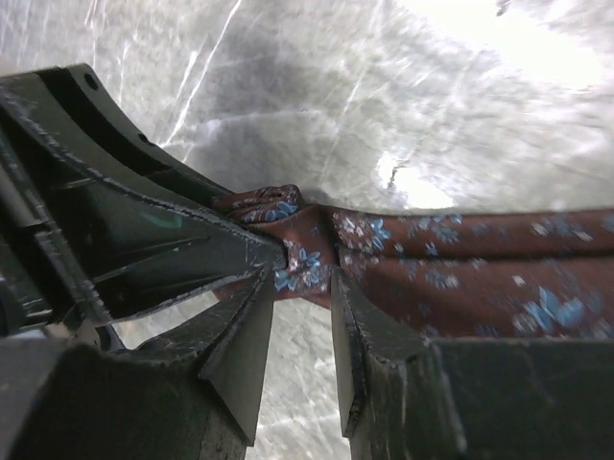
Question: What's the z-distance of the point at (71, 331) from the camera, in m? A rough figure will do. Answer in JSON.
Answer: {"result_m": 0.15}

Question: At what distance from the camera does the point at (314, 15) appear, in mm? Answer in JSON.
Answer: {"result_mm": 166}

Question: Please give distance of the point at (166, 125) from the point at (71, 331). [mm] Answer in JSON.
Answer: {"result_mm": 152}

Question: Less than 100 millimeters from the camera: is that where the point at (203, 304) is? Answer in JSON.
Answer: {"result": false}

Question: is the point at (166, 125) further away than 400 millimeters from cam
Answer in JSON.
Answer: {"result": false}

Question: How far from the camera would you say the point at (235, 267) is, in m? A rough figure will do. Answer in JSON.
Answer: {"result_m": 0.17}

